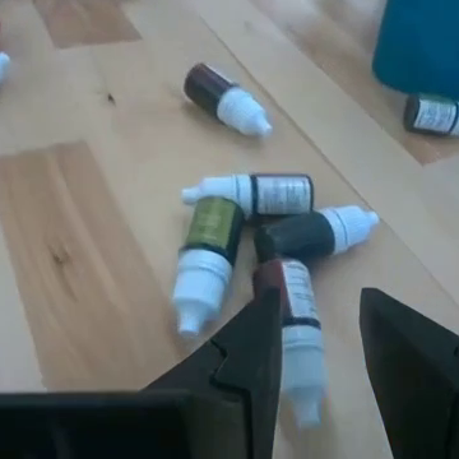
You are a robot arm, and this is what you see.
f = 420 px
Determine whether the white cap seen at (x=352, y=222) or the bottle seen at (x=217, y=94) is closer to the camera.
The white cap.
